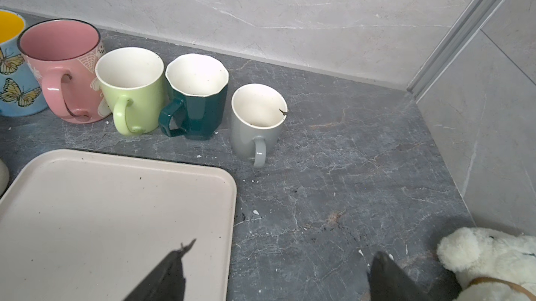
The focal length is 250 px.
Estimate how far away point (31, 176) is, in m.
0.325
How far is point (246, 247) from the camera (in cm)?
33.8
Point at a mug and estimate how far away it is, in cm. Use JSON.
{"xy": [198, 76], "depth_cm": 37.5}
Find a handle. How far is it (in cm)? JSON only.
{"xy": [260, 146], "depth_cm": 33.5}
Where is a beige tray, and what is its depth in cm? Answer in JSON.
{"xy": [90, 217], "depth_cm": 31.4}
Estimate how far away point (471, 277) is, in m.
0.340
